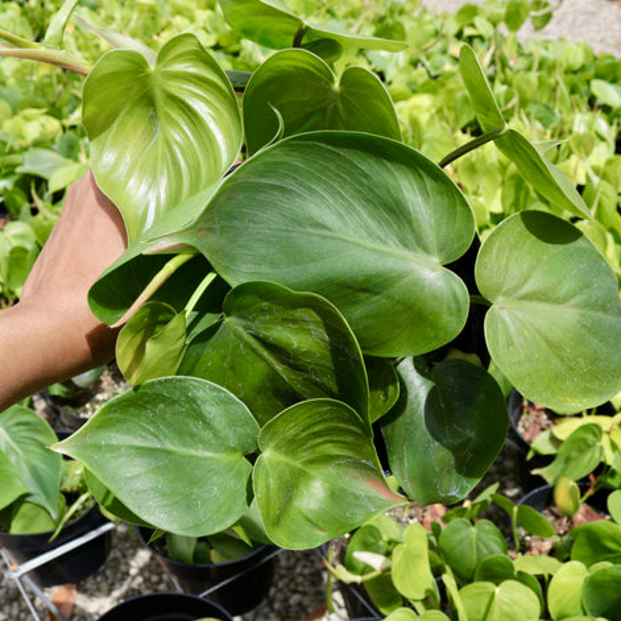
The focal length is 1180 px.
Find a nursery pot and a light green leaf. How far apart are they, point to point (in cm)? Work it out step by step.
Nursery pot: pixel (226, 576), depth ≈ 126.0 cm
Light green leaf: pixel (160, 128), depth ≈ 73.0 cm
Gap in the image plane ≈ 41.6 cm
Depth gap = 126.0 − 73.0 = 53.0 cm
Total distance = √(gap in the image plane² + depth gap²) = √(41.6² + 53.0²) = 67.4 cm
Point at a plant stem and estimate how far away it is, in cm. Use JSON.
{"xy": [156, 285], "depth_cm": 64.3}
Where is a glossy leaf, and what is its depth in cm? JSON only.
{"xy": [347, 235], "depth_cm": 63.0}
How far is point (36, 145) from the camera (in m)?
1.51
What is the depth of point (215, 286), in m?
0.69
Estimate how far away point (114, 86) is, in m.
0.71
